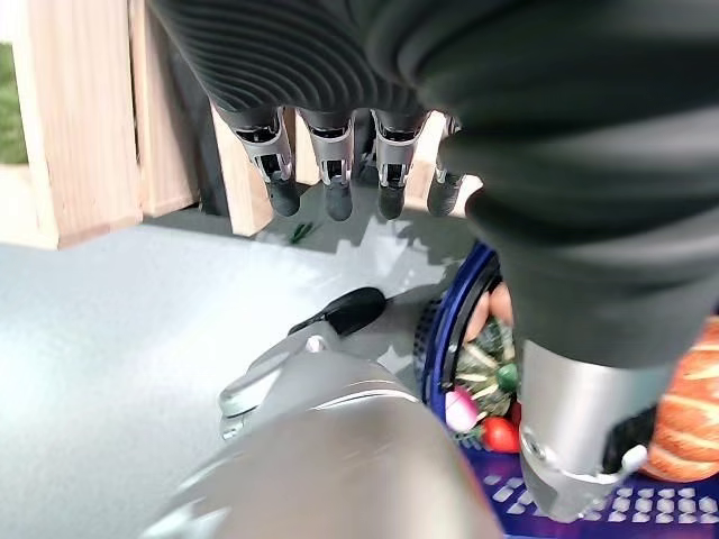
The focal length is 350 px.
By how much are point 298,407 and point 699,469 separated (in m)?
0.481

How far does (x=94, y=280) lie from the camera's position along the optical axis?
0.673 meters

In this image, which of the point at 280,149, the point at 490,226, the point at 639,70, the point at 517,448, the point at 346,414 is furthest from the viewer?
the point at 517,448

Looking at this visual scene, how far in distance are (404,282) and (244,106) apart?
0.597 metres

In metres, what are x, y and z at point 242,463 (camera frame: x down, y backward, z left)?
(0.072, -0.147, 0.052)

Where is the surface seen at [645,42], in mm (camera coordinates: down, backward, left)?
(-26, -36, -29)

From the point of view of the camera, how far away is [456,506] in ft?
0.408

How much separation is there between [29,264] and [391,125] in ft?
2.769

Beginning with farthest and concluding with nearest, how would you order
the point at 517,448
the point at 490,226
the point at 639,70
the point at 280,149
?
the point at 517,448 > the point at 280,149 > the point at 490,226 > the point at 639,70

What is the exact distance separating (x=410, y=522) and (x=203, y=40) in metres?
0.137

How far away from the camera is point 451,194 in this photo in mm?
161

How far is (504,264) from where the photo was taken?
0.060m

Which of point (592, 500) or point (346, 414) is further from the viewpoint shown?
point (346, 414)

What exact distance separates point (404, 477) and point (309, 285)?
56.9 cm

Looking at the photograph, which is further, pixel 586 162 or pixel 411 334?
pixel 411 334

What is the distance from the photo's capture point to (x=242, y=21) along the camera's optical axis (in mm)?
61

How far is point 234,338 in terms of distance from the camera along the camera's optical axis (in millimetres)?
680

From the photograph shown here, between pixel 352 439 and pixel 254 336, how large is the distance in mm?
570

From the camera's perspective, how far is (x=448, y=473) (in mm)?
138

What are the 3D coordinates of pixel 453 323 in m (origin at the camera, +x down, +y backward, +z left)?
(0.031, -0.329, -0.080)

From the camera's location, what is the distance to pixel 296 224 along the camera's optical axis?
679mm

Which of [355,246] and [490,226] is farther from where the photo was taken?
[355,246]

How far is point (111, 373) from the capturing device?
2.227 feet
